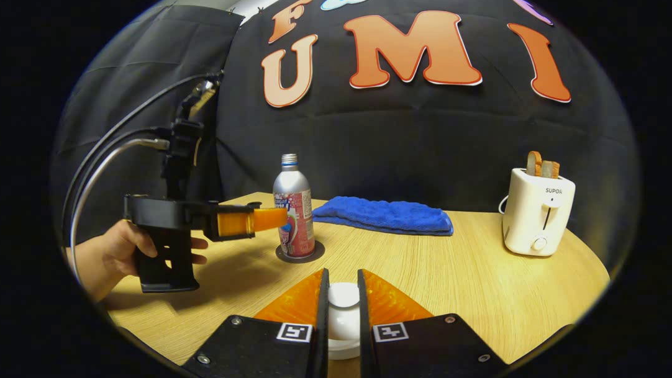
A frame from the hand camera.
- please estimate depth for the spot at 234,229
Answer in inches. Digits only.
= 7.4
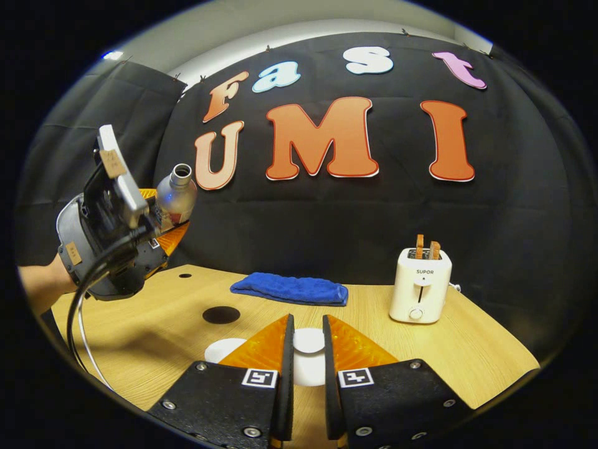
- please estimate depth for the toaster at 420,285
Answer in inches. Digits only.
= 12.5
